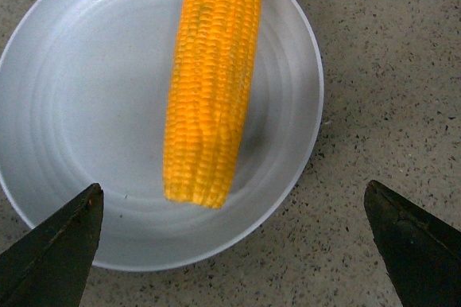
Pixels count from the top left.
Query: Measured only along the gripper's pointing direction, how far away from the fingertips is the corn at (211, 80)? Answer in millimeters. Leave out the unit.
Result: 86
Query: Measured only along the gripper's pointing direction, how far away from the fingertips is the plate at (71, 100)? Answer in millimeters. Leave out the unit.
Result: 135
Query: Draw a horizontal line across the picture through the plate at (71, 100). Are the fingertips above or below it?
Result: below
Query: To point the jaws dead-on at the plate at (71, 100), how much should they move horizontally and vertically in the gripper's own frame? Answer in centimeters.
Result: left: 10.9; down: 3.6
